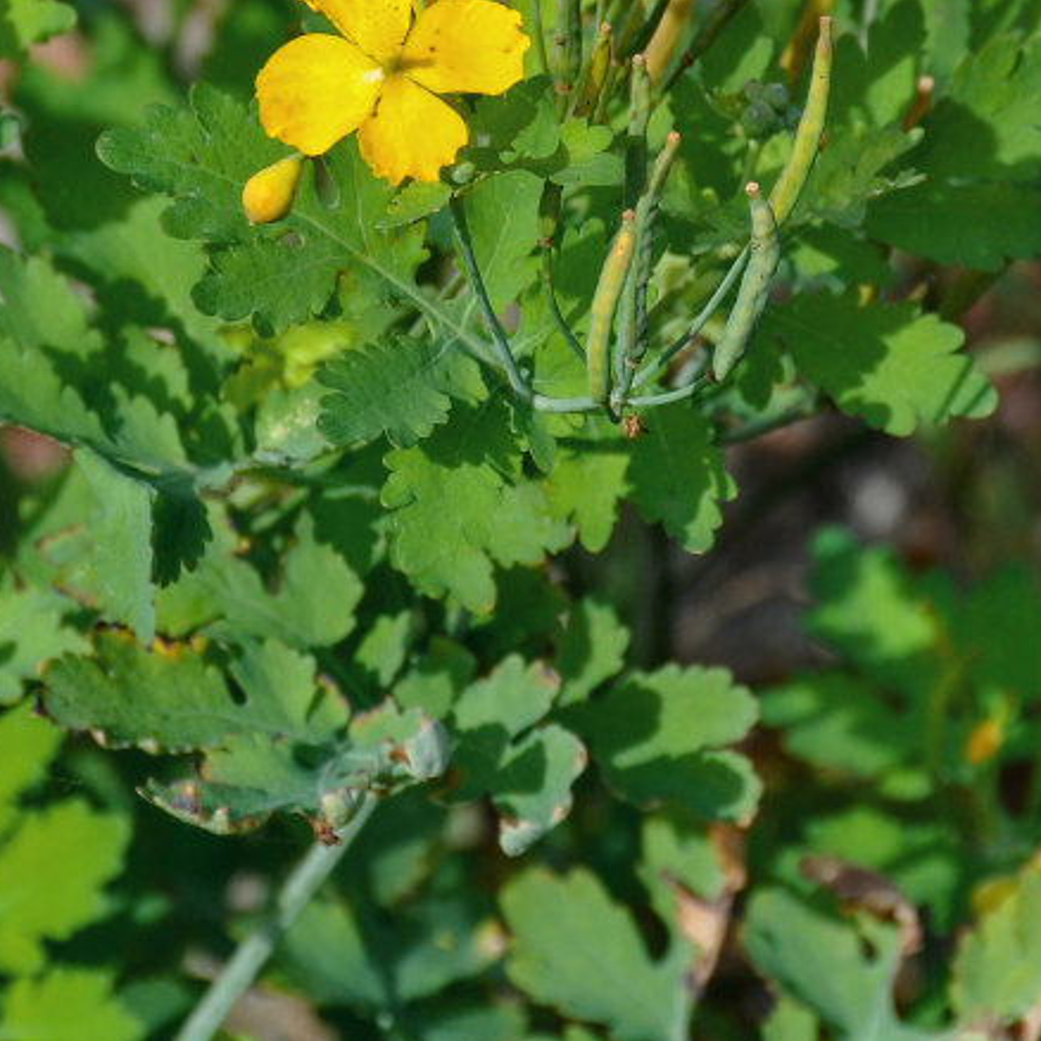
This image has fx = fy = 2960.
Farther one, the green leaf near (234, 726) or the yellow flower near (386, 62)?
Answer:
The green leaf
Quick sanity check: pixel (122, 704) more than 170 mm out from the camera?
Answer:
Yep
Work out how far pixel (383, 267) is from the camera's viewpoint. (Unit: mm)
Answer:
Approximately 264 mm
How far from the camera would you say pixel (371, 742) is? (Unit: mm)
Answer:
Approximately 286 mm
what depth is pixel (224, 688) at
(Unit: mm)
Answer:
Approximately 289 mm
